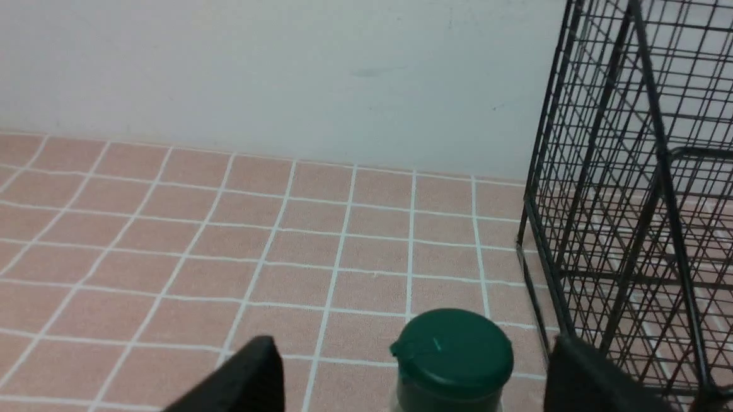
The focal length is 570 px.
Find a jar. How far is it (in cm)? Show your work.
Pixel: (452, 348)
Edges: (398, 380), (506, 382)
Apparent span = √((506 - 398)² + (382 - 380)²) = 108 px
Actual span ≈ 3.3 cm
Depth = focal length · actual span / apparent span = 570 · 3.3 / 108 = 17.4 cm
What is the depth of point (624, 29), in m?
0.242
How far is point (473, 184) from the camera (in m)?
0.477
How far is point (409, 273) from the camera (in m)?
0.371
